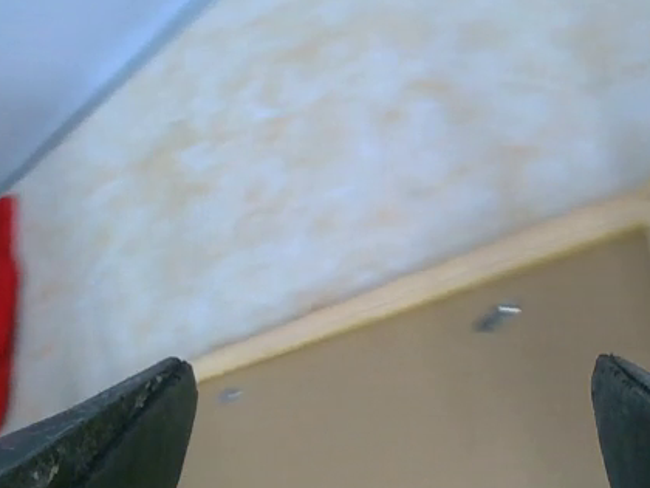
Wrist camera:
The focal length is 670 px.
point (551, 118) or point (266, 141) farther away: point (266, 141)
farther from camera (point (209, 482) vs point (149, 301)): point (149, 301)
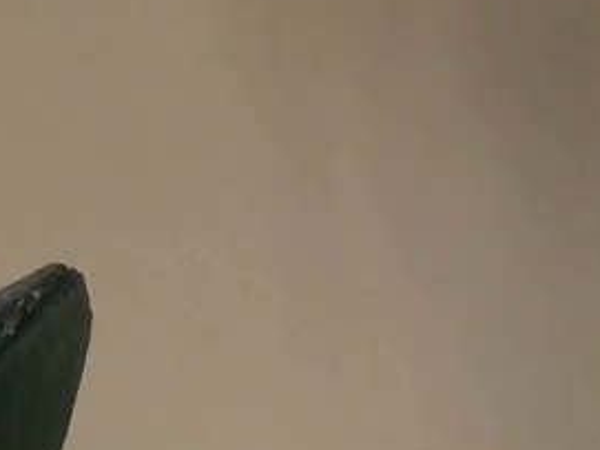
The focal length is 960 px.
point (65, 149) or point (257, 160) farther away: point (65, 149)
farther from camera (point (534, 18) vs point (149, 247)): point (149, 247)
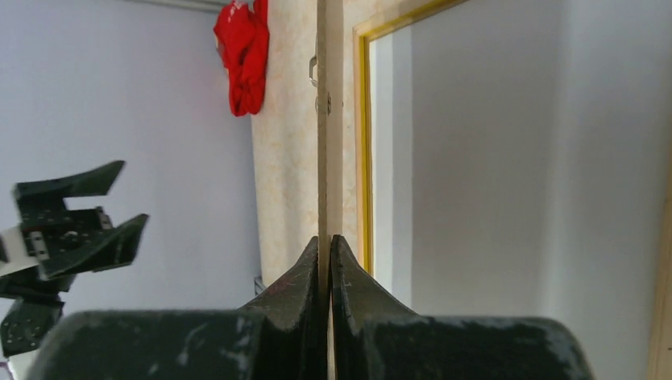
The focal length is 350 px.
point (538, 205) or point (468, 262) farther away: point (468, 262)
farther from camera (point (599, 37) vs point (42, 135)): point (42, 135)
